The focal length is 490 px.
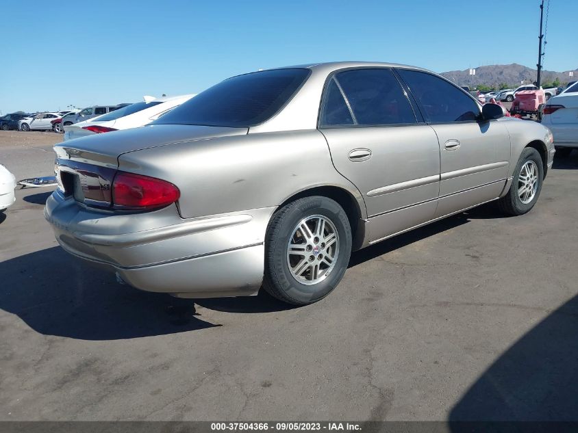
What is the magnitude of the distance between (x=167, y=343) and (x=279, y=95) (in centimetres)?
181

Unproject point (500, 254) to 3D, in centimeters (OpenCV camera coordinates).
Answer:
(182, 32, 424)

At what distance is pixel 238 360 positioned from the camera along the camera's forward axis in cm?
278

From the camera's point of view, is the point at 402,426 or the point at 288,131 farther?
the point at 288,131

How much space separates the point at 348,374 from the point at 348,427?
16.0 inches

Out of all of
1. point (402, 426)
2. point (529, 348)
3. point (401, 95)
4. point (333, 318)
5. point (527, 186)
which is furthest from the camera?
point (527, 186)

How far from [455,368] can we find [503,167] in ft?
9.35

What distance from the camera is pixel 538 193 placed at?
554 centimetres

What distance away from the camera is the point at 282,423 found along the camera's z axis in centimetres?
224

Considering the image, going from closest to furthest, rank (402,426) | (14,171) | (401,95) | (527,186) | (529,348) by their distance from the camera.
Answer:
(402,426) → (529,348) → (401,95) → (527,186) → (14,171)

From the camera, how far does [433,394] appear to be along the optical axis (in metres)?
2.39

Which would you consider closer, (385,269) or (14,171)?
(385,269)

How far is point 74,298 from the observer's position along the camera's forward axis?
3698 millimetres

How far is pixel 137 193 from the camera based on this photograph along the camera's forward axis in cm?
270

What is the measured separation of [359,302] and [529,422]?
143cm

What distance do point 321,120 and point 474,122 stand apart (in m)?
1.90

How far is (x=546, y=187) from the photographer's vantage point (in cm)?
687

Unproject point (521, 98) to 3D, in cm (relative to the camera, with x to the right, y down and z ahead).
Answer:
(889, -453, 1884)

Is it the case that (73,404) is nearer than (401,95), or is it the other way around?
(73,404)

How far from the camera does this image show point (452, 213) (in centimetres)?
448

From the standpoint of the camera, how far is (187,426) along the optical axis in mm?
2250

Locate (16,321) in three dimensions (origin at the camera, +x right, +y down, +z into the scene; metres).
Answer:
(-1.86, 0.72, 3.37)

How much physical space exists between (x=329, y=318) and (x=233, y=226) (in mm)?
930
